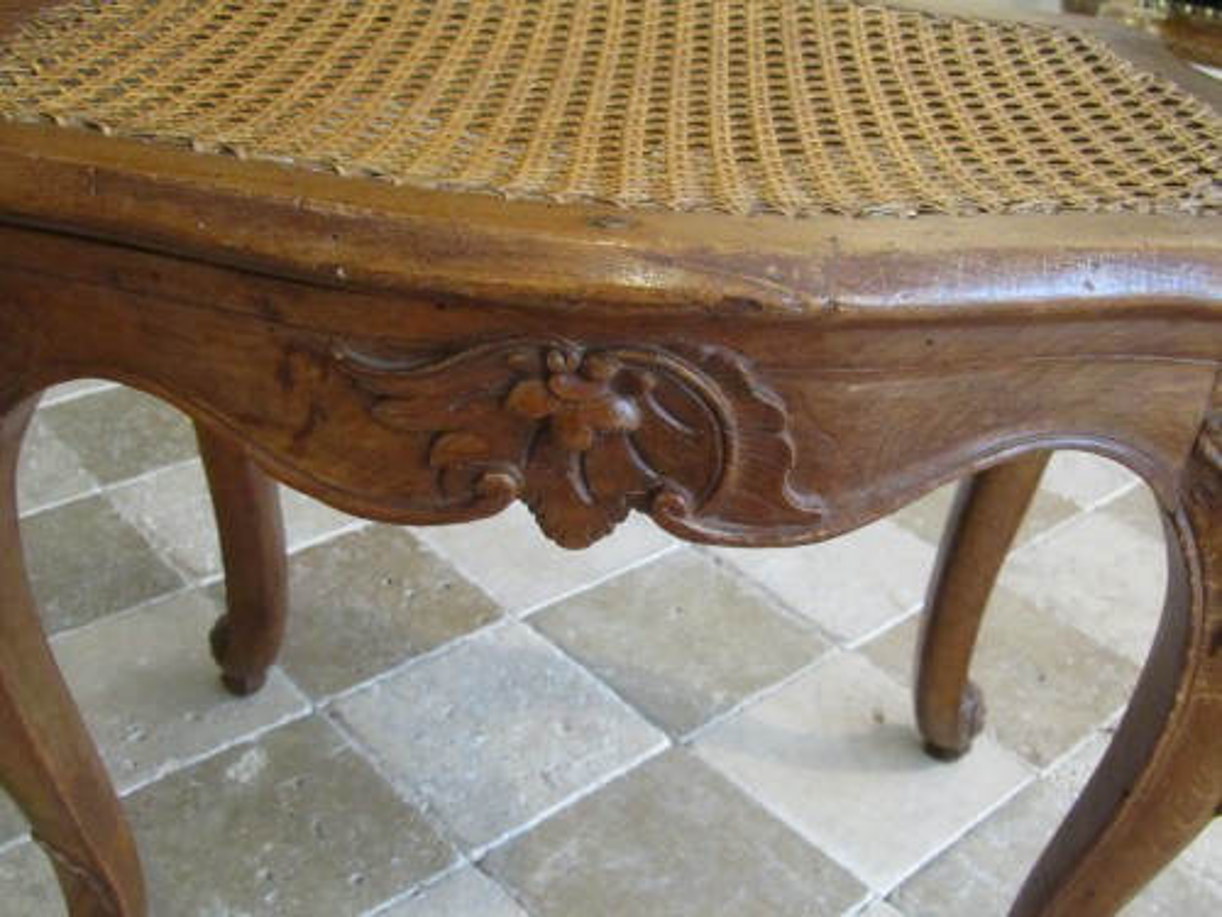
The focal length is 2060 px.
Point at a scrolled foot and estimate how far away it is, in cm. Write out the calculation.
Pixel: (964, 725)
Edges: (942, 759), (983, 693)
Apparent span = sqrt((983 - 942)^2 + (759 - 693)^2) = 78 px
Real span ≈ 4.5 cm
Depth = focal length * real span / apparent span = 2060 * 4.5 / 78 = 118.8 cm
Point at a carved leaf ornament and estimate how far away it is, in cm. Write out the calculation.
Pixel: (600, 434)
Edges: (345, 365), (819, 507)
Apparent span = sqrt((819 - 345)^2 + (507 - 365)^2) = 495 px
Real span ≈ 19.0 cm
Depth = focal length * real span / apparent span = 2060 * 19.0 / 495 = 79.1 cm
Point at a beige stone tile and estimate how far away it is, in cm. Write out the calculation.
Pixel: (497, 732)
Edges: (340, 717), (663, 737)
Apparent span = sqrt((663 - 340)^2 + (737 - 717)^2) = 324 px
Real span ≈ 19.0 cm
Depth = focal length * real span / apparent span = 2060 * 19.0 / 324 = 120.8 cm
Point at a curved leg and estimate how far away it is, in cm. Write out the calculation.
Pixel: (966, 600)
Edges: (929, 751), (1000, 465)
Apparent span = sqrt((1000 - 929)^2 + (751 - 465)^2) = 295 px
Real span ≈ 16.2 cm
Depth = focal length * real span / apparent span = 2060 * 16.2 / 295 = 113.1 cm
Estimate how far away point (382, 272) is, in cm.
76.0
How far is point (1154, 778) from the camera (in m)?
0.874
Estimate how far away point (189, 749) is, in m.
1.187
